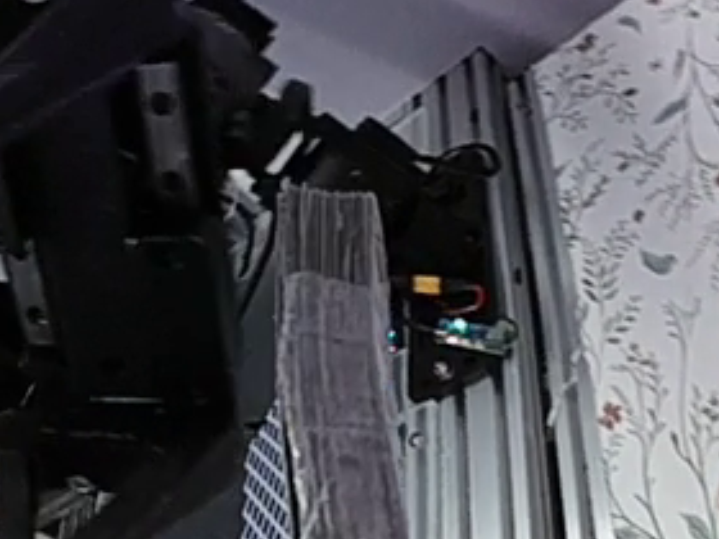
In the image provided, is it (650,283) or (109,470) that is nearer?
(109,470)

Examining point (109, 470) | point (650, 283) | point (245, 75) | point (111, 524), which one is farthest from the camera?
point (650, 283)

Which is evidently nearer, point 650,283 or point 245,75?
point 245,75

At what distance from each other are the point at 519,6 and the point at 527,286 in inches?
10.87

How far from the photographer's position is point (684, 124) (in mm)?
503

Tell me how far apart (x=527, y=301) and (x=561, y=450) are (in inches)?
4.31

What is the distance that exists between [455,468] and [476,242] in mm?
150

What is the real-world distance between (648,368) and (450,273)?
0.155m

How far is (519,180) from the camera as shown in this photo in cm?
60.0

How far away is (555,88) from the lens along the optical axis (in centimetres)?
61.7

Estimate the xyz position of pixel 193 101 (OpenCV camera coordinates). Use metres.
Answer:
(-0.039, -0.039, 0.199)

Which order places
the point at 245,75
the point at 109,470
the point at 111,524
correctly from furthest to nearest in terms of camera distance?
the point at 245,75
the point at 109,470
the point at 111,524

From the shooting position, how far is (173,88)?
0.638ft

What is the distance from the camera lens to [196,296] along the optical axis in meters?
0.215

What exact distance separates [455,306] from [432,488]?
0.112m

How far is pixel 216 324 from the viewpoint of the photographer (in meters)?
0.218

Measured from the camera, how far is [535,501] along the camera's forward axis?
17.78 inches

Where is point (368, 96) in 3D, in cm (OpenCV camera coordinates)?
(0.8, -15.5, 77.5)

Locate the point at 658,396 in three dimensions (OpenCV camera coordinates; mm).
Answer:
(151, 66, 426)

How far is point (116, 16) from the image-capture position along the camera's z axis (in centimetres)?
14.9

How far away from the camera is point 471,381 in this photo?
530 millimetres
